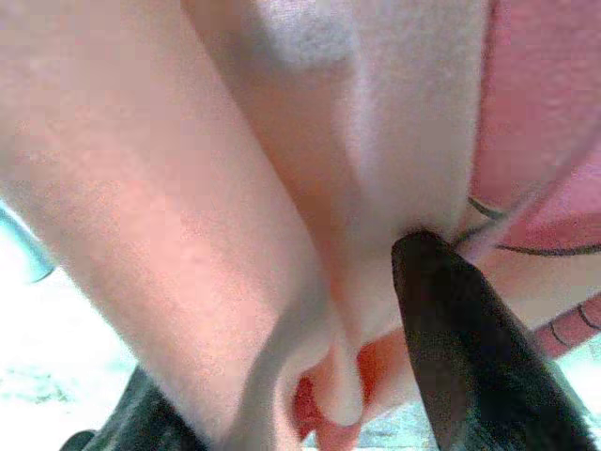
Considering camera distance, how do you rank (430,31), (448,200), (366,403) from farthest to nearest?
(366,403), (448,200), (430,31)

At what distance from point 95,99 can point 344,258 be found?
2.29 inches

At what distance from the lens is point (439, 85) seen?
0.063 meters

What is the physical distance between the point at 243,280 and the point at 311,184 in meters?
0.025

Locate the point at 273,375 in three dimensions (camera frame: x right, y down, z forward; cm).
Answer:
(-0.5, 2.7, 6.8)

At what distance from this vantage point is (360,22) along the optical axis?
2.30 inches

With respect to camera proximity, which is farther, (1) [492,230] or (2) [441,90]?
(1) [492,230]

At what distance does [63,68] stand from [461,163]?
72 millimetres

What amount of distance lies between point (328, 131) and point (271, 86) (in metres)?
0.013

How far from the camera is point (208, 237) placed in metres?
0.059

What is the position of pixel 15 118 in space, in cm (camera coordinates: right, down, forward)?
(-4.5, -1.6, 6.0)

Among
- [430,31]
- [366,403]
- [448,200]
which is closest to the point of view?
[430,31]

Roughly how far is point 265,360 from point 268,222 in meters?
0.024

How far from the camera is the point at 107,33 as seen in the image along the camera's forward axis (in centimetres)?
6.3

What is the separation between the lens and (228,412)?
5.9 cm

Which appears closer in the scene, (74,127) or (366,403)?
(74,127)

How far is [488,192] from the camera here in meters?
0.080

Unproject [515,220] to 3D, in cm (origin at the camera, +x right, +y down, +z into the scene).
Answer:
(4.7, 0.0, 8.4)

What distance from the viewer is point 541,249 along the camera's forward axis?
3.55 inches

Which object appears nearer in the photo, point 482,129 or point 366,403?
point 482,129

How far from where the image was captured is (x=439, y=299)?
2.69 inches

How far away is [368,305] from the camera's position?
0.097m

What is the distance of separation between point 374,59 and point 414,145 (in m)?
0.019
